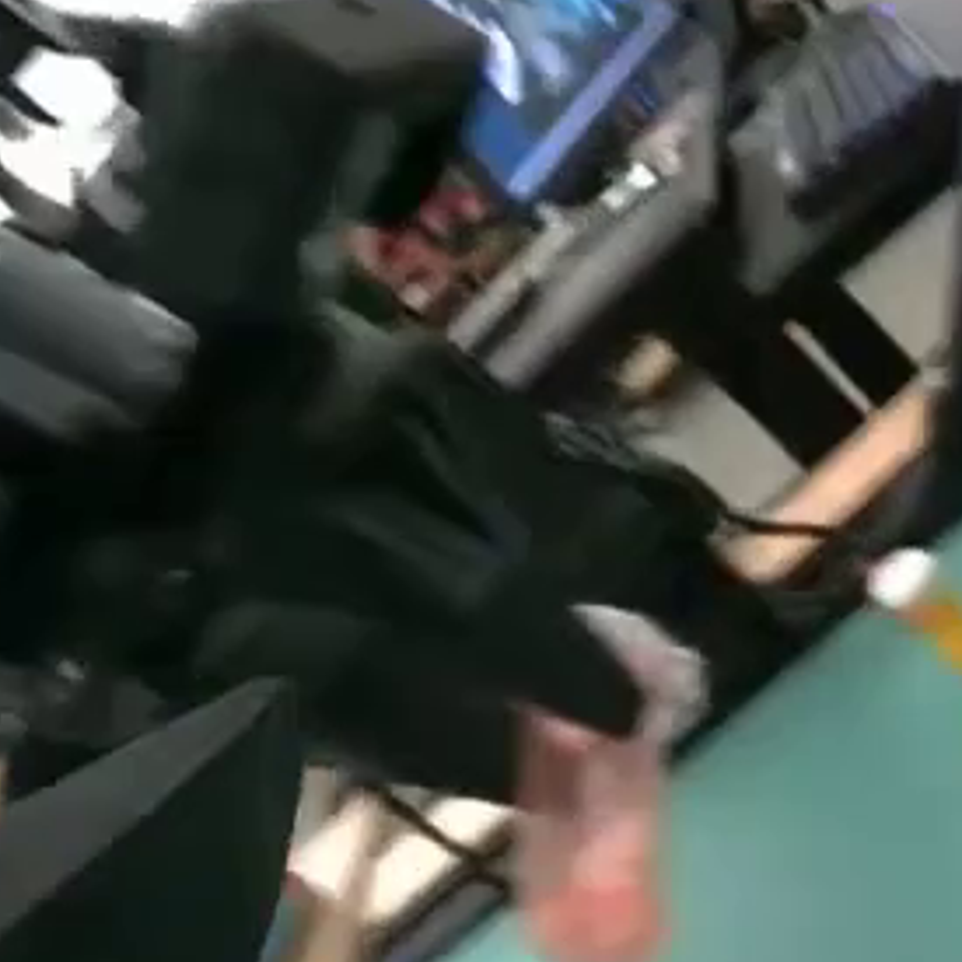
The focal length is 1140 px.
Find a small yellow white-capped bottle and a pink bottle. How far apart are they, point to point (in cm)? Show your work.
Small yellow white-capped bottle: pixel (914, 592), depth ≈ 46.6 cm
Pink bottle: pixel (596, 781), depth ≈ 18.8 cm
Difference in the image plane ≈ 13.8 cm
Depth difference = 46.6 − 18.8 = 27.8 cm
Total distance = √(difference in the image plane² + depth difference²) = √(13.8² + 27.8²) = 31.0 cm
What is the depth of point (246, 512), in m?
0.173
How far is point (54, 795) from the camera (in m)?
0.078
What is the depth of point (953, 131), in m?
0.846
